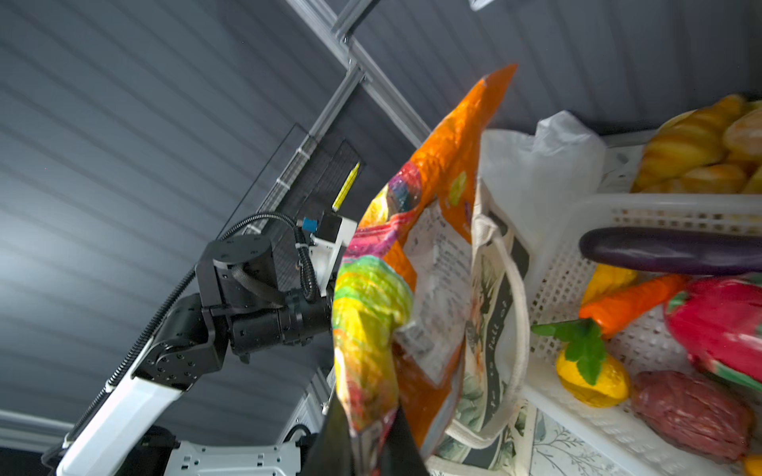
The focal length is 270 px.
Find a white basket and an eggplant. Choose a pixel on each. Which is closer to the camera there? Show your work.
White basket: pixel (644, 346), depth ≈ 33.0 cm
Eggplant: pixel (660, 250), depth ≈ 29.9 cm
Comparison: 29.9 < 33.0
Answer: eggplant
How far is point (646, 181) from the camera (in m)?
0.39
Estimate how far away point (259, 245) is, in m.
0.28
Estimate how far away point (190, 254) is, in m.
0.61
